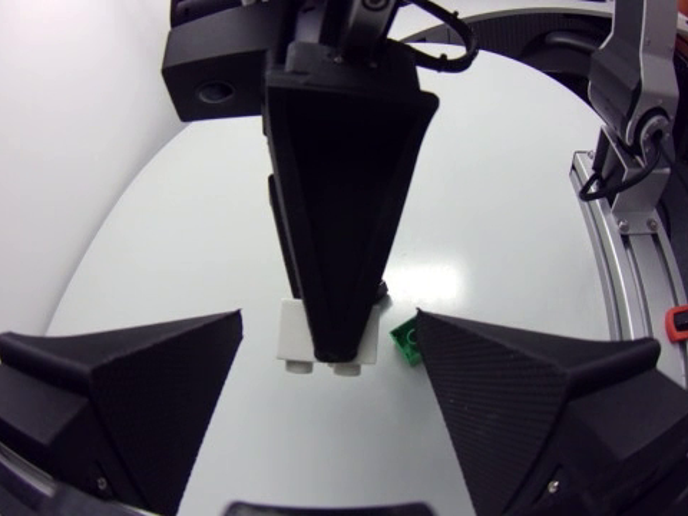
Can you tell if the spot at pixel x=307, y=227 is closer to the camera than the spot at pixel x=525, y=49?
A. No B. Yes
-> B.
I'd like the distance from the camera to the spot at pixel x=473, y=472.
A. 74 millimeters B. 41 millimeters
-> A.
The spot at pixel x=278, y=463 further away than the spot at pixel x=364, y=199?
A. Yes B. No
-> A.
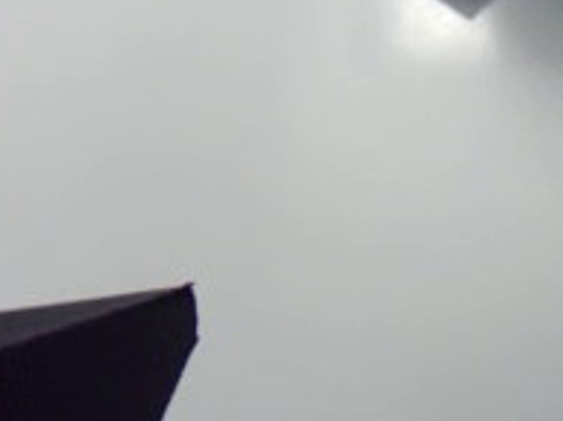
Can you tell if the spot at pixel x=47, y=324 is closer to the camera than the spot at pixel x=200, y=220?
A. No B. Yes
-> B.
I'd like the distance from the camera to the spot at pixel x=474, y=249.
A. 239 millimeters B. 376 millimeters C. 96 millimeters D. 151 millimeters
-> A.
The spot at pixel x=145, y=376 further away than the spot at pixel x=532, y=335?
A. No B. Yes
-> A.
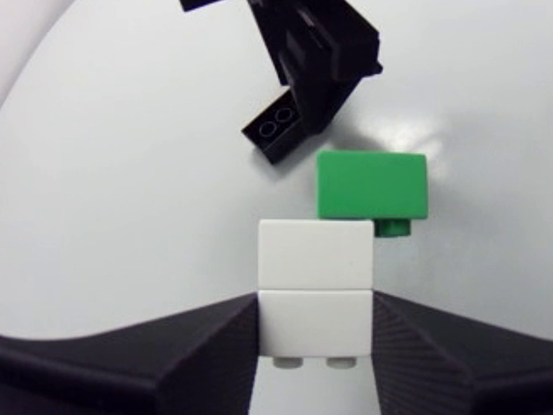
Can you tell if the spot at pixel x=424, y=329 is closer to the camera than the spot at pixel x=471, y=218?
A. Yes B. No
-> A.
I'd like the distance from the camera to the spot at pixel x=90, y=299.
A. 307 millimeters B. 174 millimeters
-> A.
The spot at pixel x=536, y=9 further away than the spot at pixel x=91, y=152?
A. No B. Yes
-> A.
